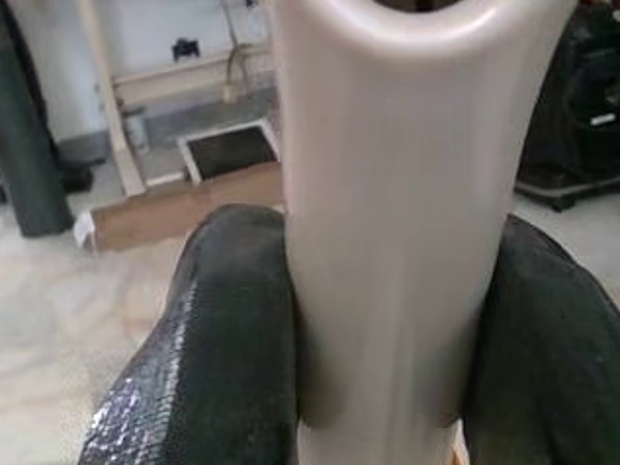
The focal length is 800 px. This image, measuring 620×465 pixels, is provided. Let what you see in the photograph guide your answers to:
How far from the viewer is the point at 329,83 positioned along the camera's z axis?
61 millimetres

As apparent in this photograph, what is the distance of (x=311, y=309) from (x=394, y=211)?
17 mm

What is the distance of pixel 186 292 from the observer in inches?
2.97

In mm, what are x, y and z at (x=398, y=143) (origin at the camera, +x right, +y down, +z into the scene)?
(7, -7, 62)

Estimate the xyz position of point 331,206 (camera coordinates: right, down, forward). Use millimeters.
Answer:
(2, -2, 69)

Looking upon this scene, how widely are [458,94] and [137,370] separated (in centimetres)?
3.5

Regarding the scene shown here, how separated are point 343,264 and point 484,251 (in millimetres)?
13

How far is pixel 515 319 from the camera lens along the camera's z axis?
7.8 centimetres

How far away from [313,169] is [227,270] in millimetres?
15

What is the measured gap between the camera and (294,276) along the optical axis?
0.079m

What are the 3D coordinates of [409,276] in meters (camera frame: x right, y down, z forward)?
(0.009, 0.004, 0.072)

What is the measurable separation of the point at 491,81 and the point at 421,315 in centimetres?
2.5

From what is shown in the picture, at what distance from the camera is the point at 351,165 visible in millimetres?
65

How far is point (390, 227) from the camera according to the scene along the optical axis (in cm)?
6.8

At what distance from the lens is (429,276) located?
0.072 m

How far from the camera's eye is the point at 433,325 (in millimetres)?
77

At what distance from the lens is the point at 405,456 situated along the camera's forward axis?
9.2 cm
